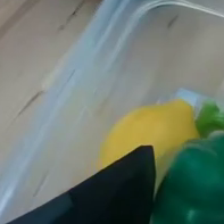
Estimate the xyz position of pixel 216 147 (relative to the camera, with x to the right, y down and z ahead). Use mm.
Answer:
(30, 10, 103)

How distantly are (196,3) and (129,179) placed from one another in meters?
0.104

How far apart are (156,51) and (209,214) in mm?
138

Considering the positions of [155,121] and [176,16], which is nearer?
[155,121]

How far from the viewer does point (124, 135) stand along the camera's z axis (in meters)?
0.153

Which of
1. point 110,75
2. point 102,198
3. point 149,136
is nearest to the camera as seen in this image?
point 102,198

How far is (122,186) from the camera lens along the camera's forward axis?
81mm

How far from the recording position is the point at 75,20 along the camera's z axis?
0.763 ft

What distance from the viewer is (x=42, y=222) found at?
68 millimetres

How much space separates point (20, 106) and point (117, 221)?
144 millimetres

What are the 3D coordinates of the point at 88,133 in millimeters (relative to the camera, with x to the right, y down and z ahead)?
(-11, 11, 202)

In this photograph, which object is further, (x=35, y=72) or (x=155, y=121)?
(x=35, y=72)

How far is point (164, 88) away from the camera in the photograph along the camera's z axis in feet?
0.679

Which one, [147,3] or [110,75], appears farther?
[110,75]

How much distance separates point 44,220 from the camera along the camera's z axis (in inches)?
2.72

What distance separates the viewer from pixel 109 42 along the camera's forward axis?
14.3cm

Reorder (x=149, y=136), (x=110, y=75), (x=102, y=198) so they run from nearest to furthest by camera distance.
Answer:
(x=102, y=198) → (x=149, y=136) → (x=110, y=75)

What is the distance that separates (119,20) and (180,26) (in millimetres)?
89

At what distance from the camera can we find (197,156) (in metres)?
0.102

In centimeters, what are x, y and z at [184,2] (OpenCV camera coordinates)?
(3.2, -4.9, 16.1)

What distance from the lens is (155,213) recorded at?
104 mm

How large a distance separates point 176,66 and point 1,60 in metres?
0.098

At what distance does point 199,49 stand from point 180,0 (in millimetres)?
61
